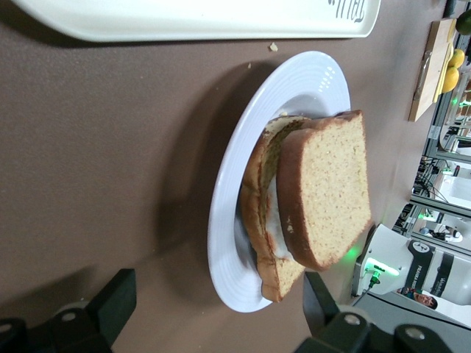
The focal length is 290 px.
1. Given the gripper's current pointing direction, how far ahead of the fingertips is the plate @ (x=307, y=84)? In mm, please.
The axial distance from the jaws to the plate @ (x=307, y=84) is 63 mm.
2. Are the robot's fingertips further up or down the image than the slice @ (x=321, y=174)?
The robot's fingertips are further down in the image.
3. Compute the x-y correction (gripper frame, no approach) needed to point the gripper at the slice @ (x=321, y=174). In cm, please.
In the end effector's frame, pointing the fingers straight at the slice @ (x=321, y=174) calls for a shift of 7.1 cm right and 6.2 cm up.
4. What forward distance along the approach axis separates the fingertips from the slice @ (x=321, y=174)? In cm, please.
The slice @ (x=321, y=174) lies ahead of the gripper tips, along the gripper axis, by 4.9 cm.
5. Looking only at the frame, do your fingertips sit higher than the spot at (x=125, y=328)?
Yes.
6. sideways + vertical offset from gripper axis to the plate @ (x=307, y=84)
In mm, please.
To line the gripper up with the plate @ (x=307, y=84) in its own frame, it should move 63 mm right and 129 mm up.
